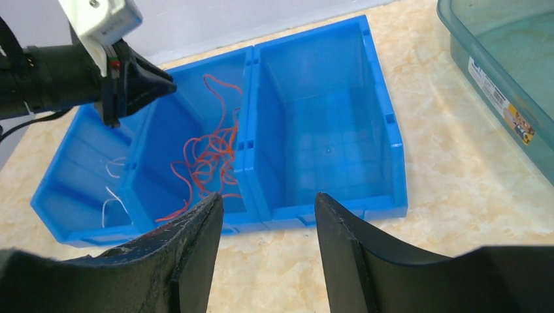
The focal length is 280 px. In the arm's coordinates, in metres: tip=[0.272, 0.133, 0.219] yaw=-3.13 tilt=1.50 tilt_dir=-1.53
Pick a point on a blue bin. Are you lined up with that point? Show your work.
Blue bin: at (322, 143)
Where the gripper would land if lowered straight down: (332, 281)
Error right in the image ≈ 0.007 m (as if seen from straight overhead; perspective puts the point's pixel left of the landing spot)
Error up in the image ≈ 0.184 m
Image right, in the arm's axes = (cos(yaw), sin(yaw)) = (cos(-3.13), sin(-3.13)) = (-1.000, -0.012)
Image up, in the arm's axes = (-sin(yaw), cos(yaw)) = (0.012, -1.000)
Move = error right × image right + error up × image up = 0.007 × (-1.000, -0.012) + 0.184 × (0.012, -1.000) = (-0.005, -0.184) m
Target = tip + move = (0.272, 0.133) + (-0.005, -0.184) = (0.267, -0.051) m
Distance to move = √((-0.005)² + (-0.184)²) = 0.184 m
Lined up (within 0.02 m)? 0.184 ≥ 0.02, so no
